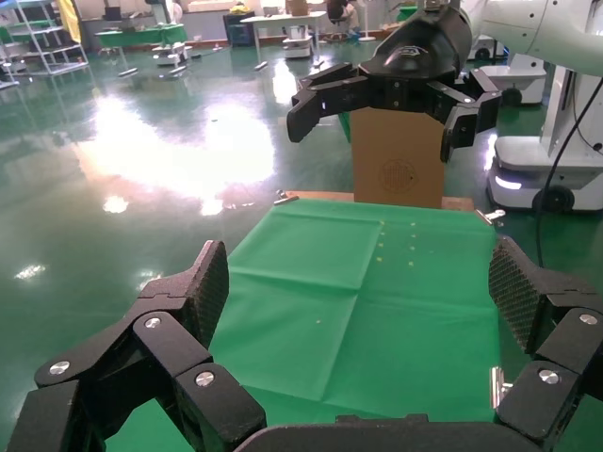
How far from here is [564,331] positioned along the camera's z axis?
0.311 ft

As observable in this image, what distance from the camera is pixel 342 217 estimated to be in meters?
1.056

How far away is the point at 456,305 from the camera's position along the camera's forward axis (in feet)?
2.573

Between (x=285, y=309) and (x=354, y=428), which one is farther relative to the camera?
(x=285, y=309)

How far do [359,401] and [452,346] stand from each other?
0.204 meters

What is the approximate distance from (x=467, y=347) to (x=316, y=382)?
0.275 m

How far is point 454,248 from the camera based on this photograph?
946 millimetres

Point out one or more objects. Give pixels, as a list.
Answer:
- carton (397, 165)

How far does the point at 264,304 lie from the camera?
788mm

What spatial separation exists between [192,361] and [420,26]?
1.075ft

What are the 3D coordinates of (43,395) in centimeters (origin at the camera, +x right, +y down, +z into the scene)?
(-5.3, 3.5, 8.7)

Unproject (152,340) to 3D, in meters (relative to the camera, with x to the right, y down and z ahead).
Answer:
(-0.036, 0.028, 0.103)

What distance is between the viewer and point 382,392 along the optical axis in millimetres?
624

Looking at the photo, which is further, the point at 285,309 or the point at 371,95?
the point at 285,309

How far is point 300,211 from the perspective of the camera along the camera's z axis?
107.8 centimetres

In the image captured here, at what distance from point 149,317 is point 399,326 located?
0.683m

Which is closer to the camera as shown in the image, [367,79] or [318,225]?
[367,79]

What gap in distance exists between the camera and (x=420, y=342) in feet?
2.319
